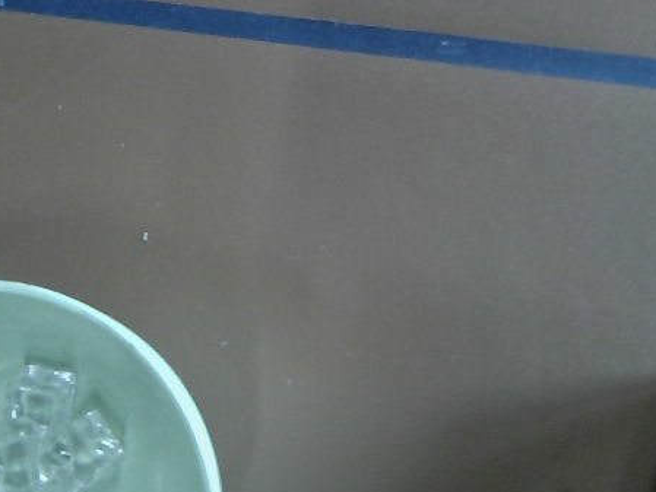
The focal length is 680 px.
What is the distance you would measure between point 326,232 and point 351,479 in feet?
0.269

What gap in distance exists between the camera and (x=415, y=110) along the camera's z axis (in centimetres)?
23.3

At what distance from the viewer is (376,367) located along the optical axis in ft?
0.754

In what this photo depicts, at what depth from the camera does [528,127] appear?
0.231 m

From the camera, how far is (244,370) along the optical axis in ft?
0.761

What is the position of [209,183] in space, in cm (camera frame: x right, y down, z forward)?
(-4.2, -2.2, 23.6)

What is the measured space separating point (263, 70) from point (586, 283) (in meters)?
0.131

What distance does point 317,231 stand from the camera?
0.233m

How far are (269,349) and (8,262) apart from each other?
10.0 centimetres

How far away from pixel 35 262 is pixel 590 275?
7.52 inches

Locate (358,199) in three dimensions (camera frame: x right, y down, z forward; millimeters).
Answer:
(10, -16, 233)

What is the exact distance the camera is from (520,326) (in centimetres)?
22.8

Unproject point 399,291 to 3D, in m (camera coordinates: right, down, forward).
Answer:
(0.024, 0.015, 0.231)

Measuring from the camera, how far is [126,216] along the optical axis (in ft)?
0.777

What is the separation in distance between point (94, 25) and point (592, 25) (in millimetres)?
176

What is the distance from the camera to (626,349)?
226 mm

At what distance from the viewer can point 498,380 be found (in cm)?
22.7

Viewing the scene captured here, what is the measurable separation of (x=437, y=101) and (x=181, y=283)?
0.109m
